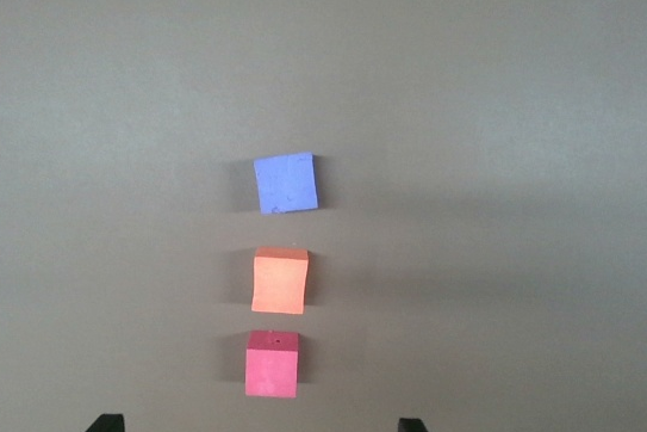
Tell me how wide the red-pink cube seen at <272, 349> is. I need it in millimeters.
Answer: 58
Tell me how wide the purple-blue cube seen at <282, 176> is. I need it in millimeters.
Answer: 60
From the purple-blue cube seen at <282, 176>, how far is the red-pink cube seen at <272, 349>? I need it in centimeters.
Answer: 20
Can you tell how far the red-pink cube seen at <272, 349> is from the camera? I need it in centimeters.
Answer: 54
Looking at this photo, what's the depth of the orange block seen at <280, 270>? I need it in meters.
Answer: 0.51
